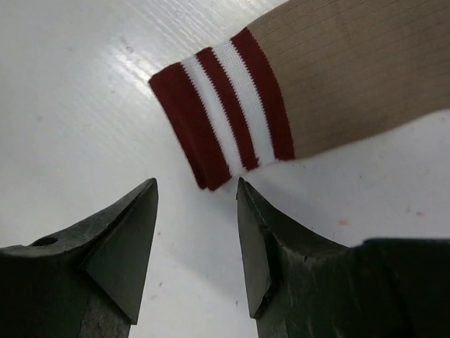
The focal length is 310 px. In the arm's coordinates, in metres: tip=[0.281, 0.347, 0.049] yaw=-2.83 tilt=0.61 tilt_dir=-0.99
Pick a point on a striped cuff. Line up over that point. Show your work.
Striped cuff: at (220, 112)
Where the gripper would land: (207, 167)
Offset right in the image ~ 0.007 m
Offset up in the image ~ 0.031 m
Image right, in the arm's axes = (cos(yaw), sin(yaw)) = (cos(-2.83), sin(-2.83)) = (-0.952, -0.307)
Image up, in the arm's axes = (-sin(yaw), cos(yaw)) = (0.307, -0.952)
Move = offset right * image right + offset up * image up = 0.007 * (-0.952, -0.307) + 0.031 * (0.307, -0.952) = (0.003, -0.032) m
New position = tip + move = (0.281, 0.347) + (0.003, -0.032) = (0.284, 0.315) m
Distance to move = sqrt(0.003**2 + (-0.032)**2) = 0.032 m
Lined up before moving (within 0.02 m)? 0.032 >= 0.02, so no
